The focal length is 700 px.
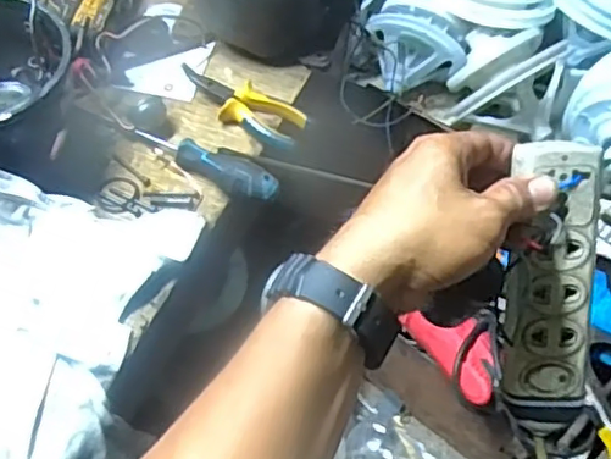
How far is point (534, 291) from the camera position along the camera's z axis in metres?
0.429

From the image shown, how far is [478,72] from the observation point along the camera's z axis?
2.976ft

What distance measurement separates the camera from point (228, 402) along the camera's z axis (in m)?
0.323

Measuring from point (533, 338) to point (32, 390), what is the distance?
0.373 m

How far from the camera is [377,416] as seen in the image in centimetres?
89.3

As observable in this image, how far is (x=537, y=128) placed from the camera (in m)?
0.904

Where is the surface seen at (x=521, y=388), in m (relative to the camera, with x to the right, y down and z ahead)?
(0.128, 0.096, 0.448)

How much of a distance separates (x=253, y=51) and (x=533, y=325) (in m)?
0.467

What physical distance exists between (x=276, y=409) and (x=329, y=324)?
0.152 ft

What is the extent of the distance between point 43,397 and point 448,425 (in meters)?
0.507

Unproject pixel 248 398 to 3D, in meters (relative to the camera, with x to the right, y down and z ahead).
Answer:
(-0.027, 0.077, 0.323)

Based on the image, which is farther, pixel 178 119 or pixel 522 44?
pixel 522 44

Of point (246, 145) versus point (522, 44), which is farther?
point (522, 44)

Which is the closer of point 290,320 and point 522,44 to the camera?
point 290,320

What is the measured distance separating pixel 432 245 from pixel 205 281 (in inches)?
15.98

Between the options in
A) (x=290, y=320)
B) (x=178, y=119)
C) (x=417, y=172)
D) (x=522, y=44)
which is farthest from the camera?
(x=522, y=44)

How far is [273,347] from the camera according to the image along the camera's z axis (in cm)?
33.2

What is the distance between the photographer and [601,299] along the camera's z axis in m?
0.841

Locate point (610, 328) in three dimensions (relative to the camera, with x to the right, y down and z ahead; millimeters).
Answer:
(334, 109, 831)

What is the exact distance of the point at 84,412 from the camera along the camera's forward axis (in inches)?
21.62

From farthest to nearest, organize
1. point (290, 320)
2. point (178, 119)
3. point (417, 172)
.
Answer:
point (178, 119), point (417, 172), point (290, 320)

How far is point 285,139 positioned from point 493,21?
1.147 feet

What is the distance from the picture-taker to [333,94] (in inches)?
33.42
